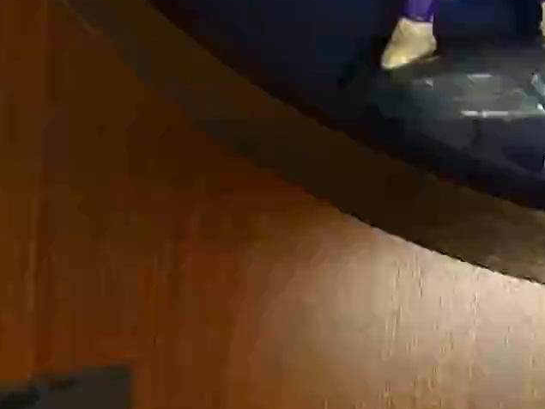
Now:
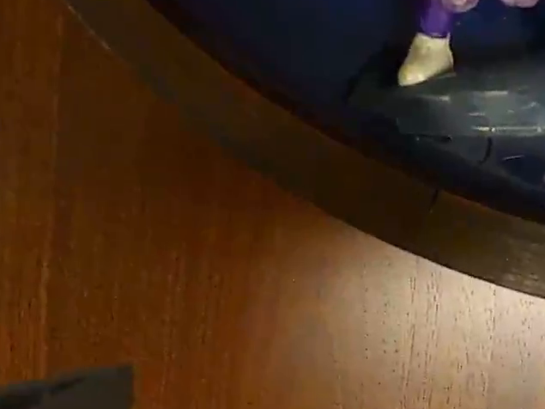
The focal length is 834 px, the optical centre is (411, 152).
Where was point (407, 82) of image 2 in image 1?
[390, 65]
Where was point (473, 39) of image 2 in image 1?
[455, 23]
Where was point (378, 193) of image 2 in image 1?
[361, 176]
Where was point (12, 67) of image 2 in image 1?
out of view
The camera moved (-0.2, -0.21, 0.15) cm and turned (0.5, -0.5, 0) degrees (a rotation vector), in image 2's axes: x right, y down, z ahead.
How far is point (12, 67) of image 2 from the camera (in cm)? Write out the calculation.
Match in image 1: out of view, so can't triangulate
Depth by eye ≈ 22.2 cm
